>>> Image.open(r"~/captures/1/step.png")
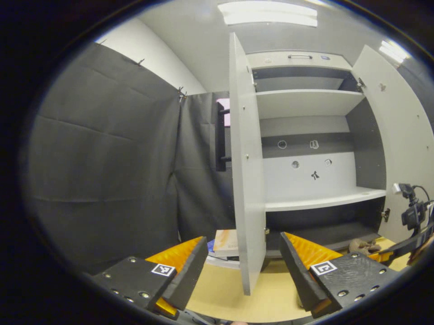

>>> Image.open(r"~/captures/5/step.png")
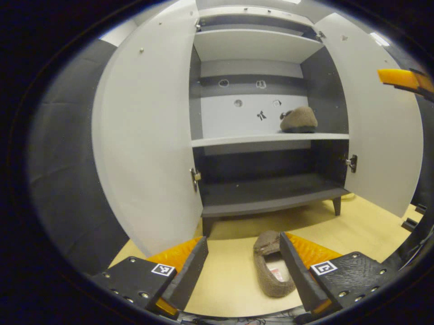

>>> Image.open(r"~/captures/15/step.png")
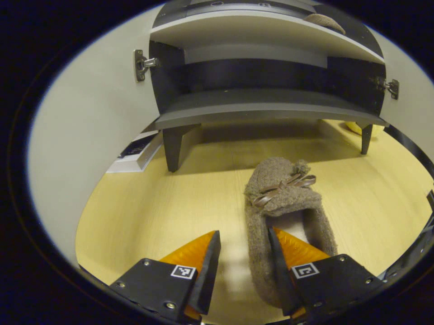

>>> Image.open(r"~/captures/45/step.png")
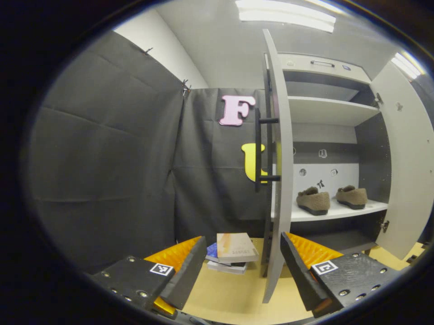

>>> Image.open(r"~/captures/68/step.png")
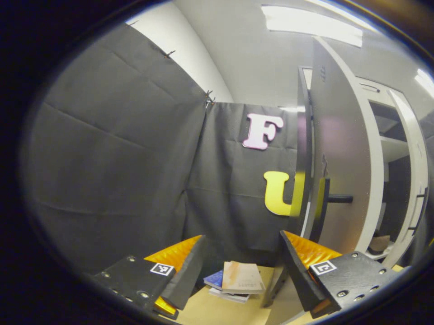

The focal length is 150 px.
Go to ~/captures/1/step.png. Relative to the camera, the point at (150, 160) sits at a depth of 93.4 centimeters.
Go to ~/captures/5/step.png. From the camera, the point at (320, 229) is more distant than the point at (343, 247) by 11.5 centimeters.
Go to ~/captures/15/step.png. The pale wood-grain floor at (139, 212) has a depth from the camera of 23.5 centimeters.
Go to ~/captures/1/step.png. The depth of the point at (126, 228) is 64.4 centimeters.
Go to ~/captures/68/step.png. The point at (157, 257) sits 8.4 centimeters from the camera.
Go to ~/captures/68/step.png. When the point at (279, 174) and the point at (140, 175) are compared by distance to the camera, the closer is the point at (140, 175).
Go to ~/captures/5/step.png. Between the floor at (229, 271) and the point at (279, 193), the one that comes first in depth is the floor at (229, 271).
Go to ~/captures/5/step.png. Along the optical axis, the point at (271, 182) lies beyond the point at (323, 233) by 20.9 centimeters.
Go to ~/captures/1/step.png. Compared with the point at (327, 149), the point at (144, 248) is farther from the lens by 14.5 centimeters.
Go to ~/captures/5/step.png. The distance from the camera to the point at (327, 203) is 47.2 centimeters.
